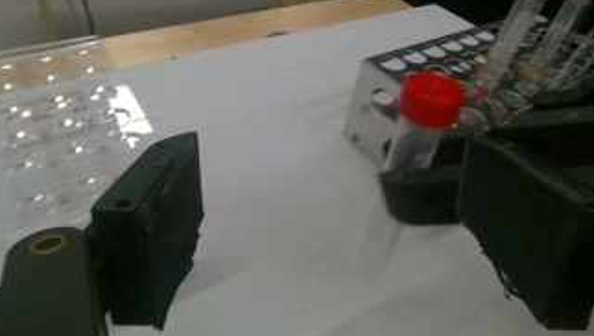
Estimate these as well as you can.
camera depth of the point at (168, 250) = 3.1 in
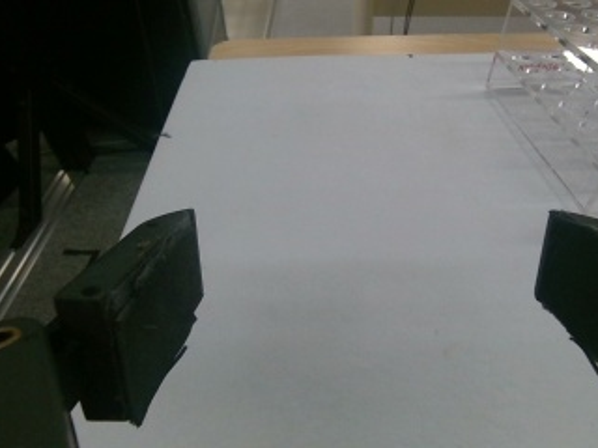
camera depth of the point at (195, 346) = 6.8 in
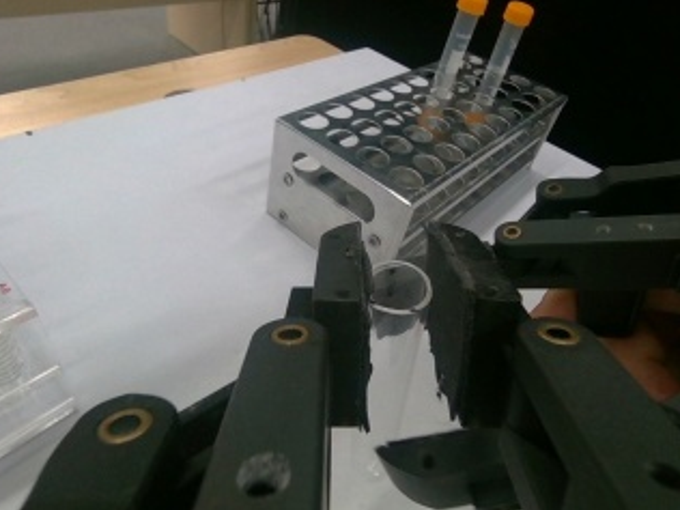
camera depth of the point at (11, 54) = 69.1 in
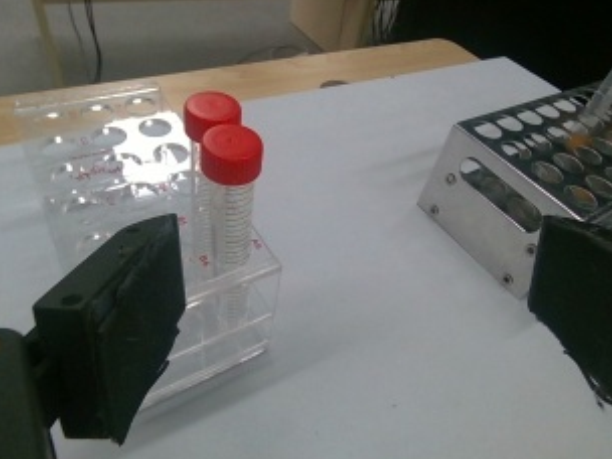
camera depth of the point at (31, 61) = 64.2 in
